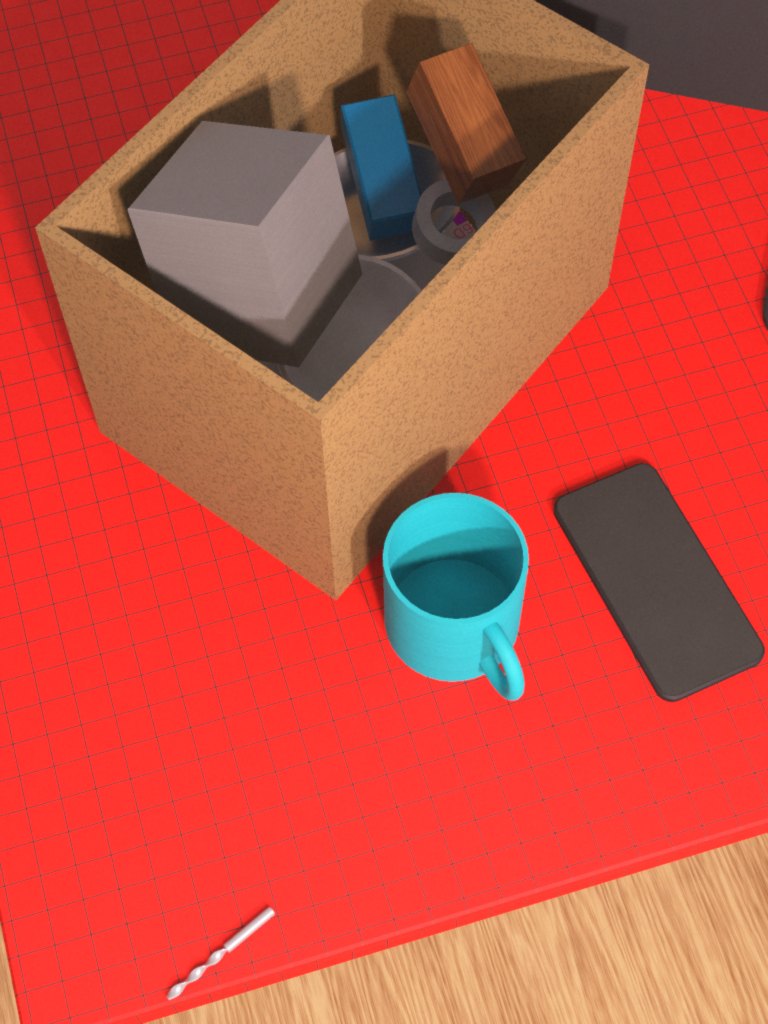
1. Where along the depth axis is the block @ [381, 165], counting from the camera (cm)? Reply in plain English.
The block @ [381, 165] is at a depth of 104 centimetres.
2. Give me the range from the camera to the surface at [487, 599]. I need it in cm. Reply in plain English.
Seen from the camera, the surface at [487, 599] lies at a depth of 104 centimetres.
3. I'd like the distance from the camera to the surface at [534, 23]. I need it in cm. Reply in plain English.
From where the picture was taken, the surface at [534, 23] is about 99 centimetres away.
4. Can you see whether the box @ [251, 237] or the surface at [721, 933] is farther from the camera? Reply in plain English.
Between the box @ [251, 237] and the surface at [721, 933], the more distant from the lens is the surface at [721, 933].
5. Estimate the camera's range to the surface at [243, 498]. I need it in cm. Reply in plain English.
The distance from the camera to the surface at [243, 498] is 102 centimetres.
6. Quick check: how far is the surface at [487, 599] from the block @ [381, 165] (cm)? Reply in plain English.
Straight-line distance, the surface at [487, 599] to the block @ [381, 165]: 28 centimetres.
